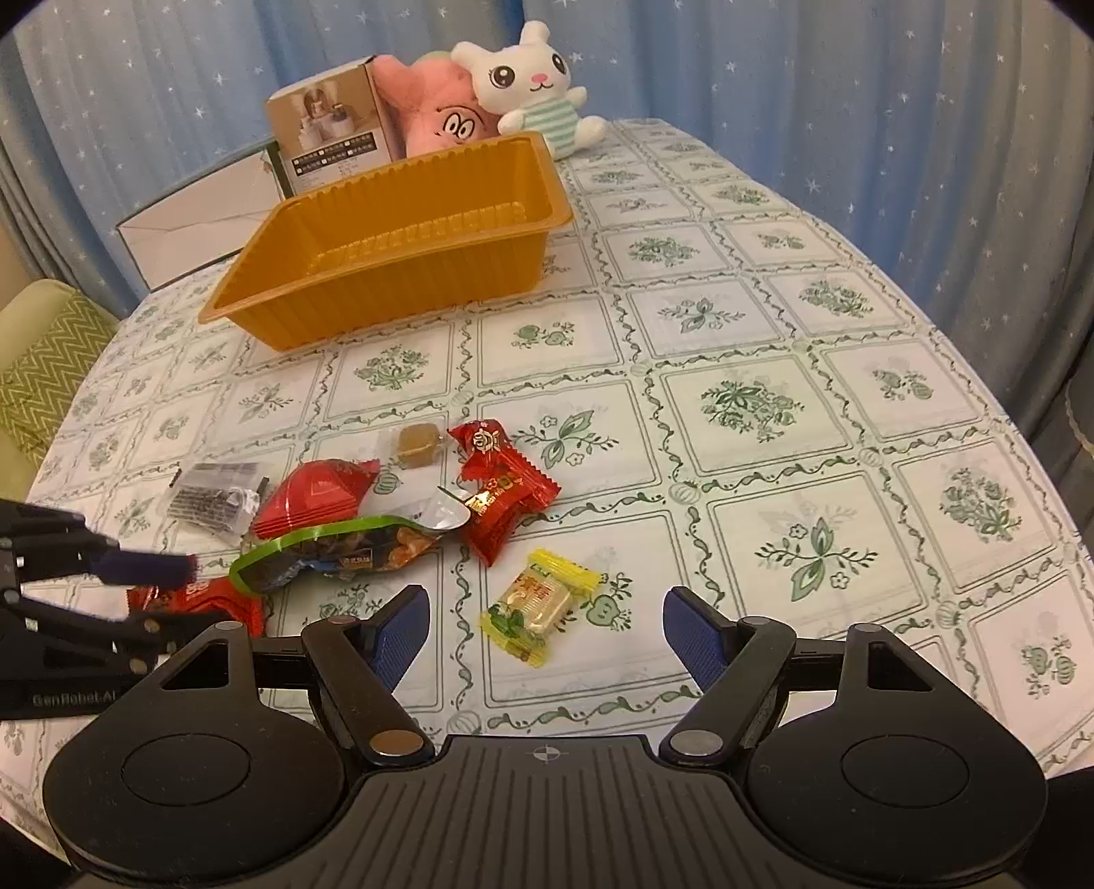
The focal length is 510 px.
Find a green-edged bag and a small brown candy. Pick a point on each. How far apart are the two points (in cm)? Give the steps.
Green-edged bag: at (336, 551), depth ≈ 20.3 cm
Small brown candy: at (419, 443), depth ≈ 25.2 cm
Gap in the image plane ≈ 5.4 cm
Depth gap = 25.2 − 20.3 = 4.9 cm
Total distance = √(gap in the image plane² + depth gap²) = √(5.4² + 4.9²) = 7.3 cm
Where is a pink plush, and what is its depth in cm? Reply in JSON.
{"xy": [445, 113], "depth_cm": 48.1}
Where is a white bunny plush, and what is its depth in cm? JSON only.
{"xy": [541, 89], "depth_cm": 44.9}
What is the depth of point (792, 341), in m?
0.273
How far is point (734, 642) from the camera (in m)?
0.090
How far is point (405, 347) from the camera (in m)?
0.323
